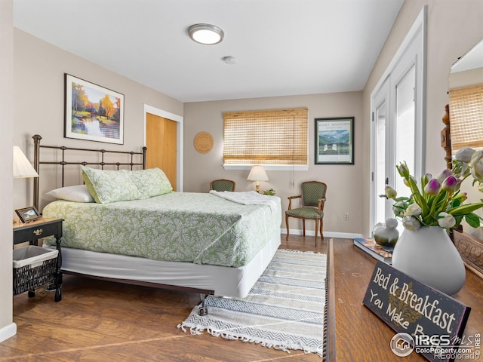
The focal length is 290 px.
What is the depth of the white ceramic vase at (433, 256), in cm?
78.7
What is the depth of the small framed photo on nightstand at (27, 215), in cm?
243.9
